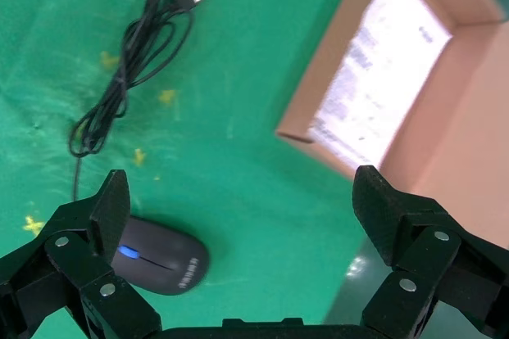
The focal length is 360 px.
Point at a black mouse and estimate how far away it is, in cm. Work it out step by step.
Location: (159, 256)
Endpoints: (151, 291), (173, 228)
Apparent size = √((173 - 151)² + (291 - 228)²) = 67 px
True size ≈ 6.1 cm
Distance from the camera = focal length · true size / apparent size = 360 · 6.1 / 67 = 32.8 cm
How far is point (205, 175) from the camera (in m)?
0.333
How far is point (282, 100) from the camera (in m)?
0.355
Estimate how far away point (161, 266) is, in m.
0.313
